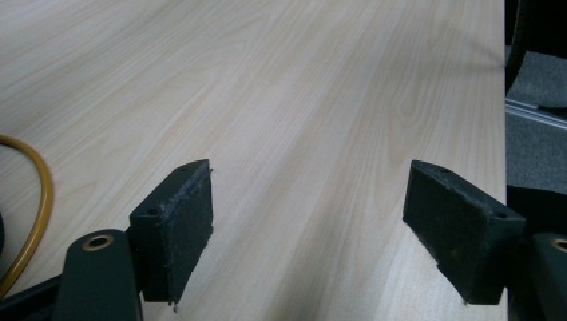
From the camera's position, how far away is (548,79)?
139.2 centimetres

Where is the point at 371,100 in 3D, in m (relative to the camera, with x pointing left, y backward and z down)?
(-0.070, -0.234, -0.048)

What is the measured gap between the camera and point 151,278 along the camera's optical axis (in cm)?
7.1

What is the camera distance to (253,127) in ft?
0.702

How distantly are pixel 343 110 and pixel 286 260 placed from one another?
0.125m

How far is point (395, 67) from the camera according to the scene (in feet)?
0.862

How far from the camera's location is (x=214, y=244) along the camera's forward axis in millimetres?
161

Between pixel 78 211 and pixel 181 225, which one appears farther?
pixel 78 211

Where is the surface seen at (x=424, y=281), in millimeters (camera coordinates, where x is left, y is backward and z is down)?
(-73, -150, 63)

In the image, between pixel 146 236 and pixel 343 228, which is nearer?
pixel 146 236

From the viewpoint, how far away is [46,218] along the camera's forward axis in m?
0.165

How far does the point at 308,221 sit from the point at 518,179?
117.9cm

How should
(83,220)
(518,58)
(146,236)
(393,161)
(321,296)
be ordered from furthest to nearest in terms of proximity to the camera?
1. (518,58)
2. (393,161)
3. (83,220)
4. (321,296)
5. (146,236)

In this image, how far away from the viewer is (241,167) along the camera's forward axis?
19.2cm

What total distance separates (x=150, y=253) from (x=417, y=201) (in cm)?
8.0

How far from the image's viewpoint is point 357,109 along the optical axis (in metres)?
0.228

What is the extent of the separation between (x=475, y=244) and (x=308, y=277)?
0.096 metres

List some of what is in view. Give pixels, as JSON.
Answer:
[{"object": "orange ring", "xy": [46, 194]}]
